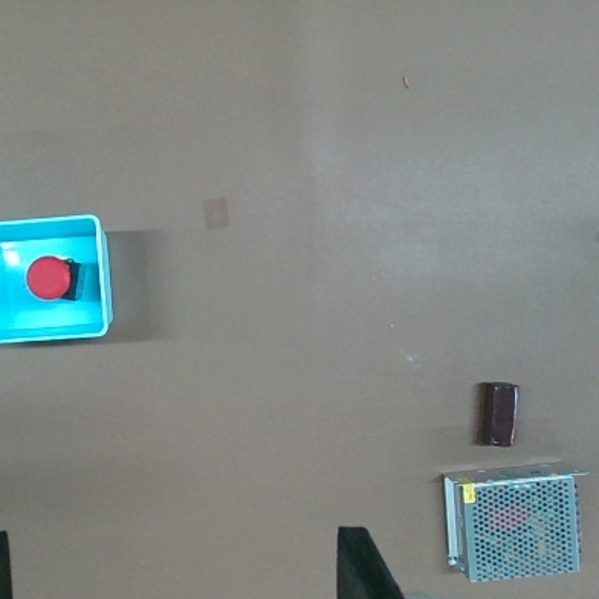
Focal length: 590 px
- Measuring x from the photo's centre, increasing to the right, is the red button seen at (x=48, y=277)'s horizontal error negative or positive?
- Negative.
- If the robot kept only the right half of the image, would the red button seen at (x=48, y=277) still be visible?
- No.
